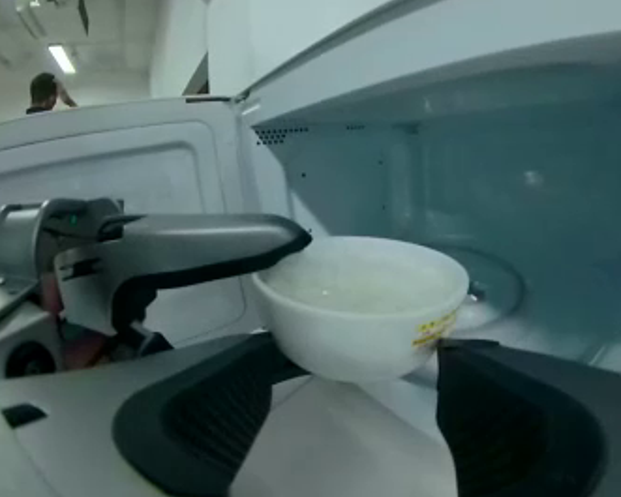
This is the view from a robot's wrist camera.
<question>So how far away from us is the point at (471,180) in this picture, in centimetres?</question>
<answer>Estimated at 32.1 cm.</answer>
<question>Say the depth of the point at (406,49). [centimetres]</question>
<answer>Roughly 9.1 cm from the viewpoint.</answer>
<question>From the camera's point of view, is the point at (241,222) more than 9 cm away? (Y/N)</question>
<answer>Y.</answer>
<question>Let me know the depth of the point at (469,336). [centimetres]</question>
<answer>The point at (469,336) sits about 19.6 cm away.</answer>
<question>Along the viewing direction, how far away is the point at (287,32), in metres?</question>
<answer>The camera is 0.448 m from the point at (287,32).</answer>
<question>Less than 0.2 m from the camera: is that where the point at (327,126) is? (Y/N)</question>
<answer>N.</answer>
